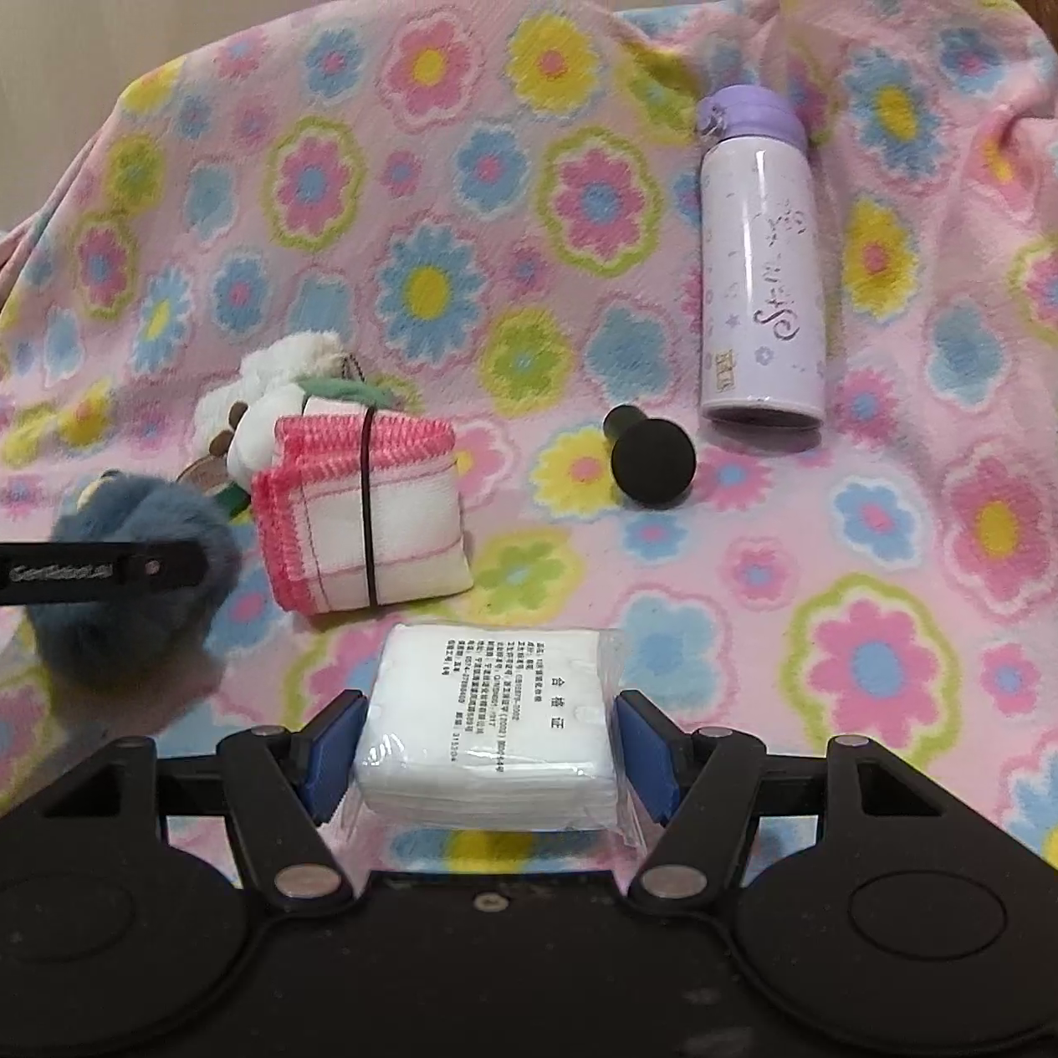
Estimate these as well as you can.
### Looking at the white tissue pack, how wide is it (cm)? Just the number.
5.0

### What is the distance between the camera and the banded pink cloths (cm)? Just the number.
22.3

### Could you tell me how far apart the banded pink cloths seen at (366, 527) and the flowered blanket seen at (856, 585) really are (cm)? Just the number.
18.4

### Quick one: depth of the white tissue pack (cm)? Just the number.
12.1

